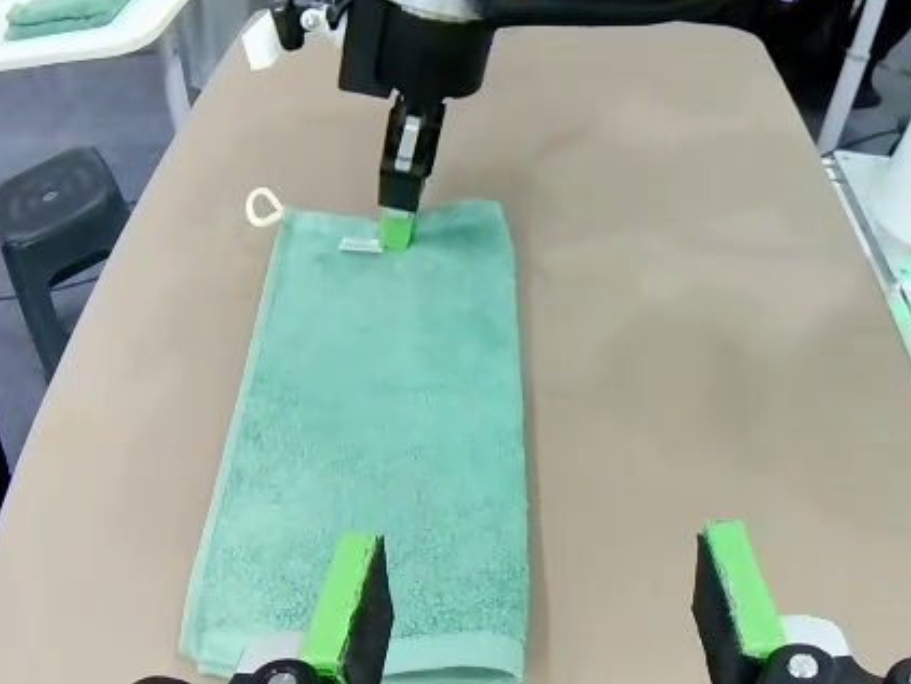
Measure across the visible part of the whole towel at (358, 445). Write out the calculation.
Physical size ≈ 17.8 cm
Endpoints: (225, 445), (525, 445)
Size in the image = 525 - 225 = 300 px
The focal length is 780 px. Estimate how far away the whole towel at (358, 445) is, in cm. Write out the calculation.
Depth = focal length * physical size / size in the image = 780 * 17.8 / 300 = 46.3 cm
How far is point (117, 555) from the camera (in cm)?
38.4
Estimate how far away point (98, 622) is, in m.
0.36
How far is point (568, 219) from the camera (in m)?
0.60
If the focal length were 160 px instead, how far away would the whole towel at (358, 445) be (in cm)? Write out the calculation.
Depth = focal length * physical size / size in the image = 160 * 17.8 / 300 = 9.5 cm
